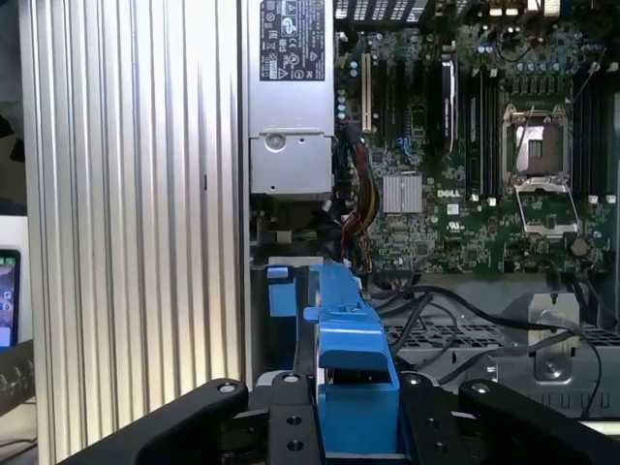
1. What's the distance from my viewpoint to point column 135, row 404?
Roughly 468 millimeters
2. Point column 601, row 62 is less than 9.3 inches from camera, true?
No
